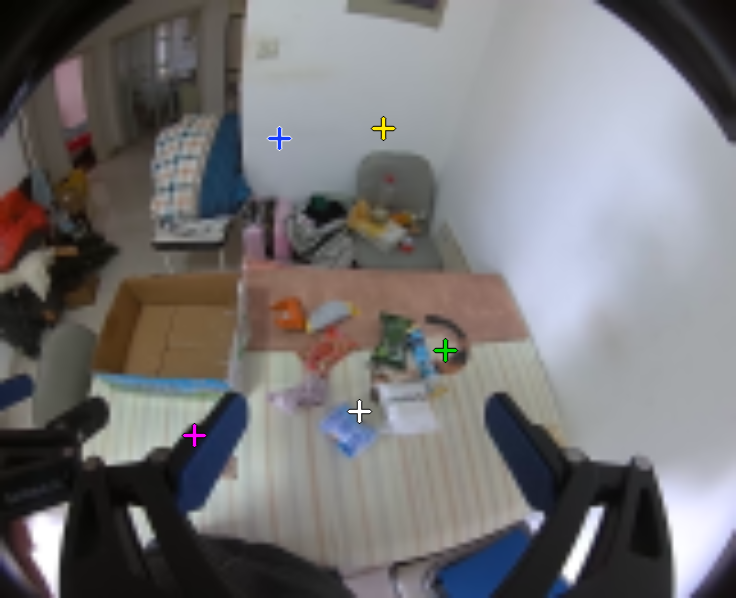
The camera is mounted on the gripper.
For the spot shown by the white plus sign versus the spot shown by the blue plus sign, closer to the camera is the spot shown by the white plus sign.
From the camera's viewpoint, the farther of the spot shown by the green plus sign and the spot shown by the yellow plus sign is the spot shown by the yellow plus sign.
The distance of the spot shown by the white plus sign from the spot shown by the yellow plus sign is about 46.5in.
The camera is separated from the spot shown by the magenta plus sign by 3.0in.
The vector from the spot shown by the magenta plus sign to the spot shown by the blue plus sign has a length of 53.2in.
